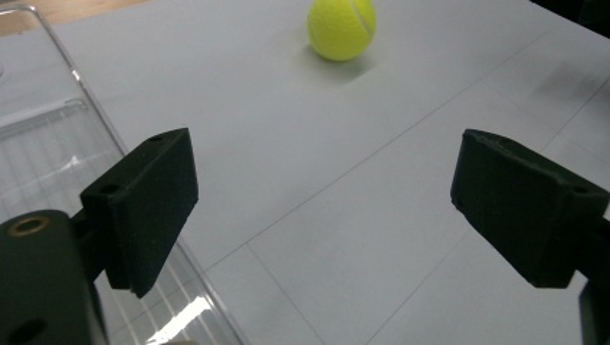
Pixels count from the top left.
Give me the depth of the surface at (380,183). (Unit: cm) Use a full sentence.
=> The surface at (380,183) appears at a camera distance of 24.5 cm.
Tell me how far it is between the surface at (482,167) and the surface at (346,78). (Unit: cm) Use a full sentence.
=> The surface at (346,78) lies at a distance from the surface at (482,167) of about 24.6 cm.
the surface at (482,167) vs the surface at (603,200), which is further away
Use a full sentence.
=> From the camera's viewpoint, the farther of the surface at (482,167) and the surface at (603,200) is the surface at (482,167).
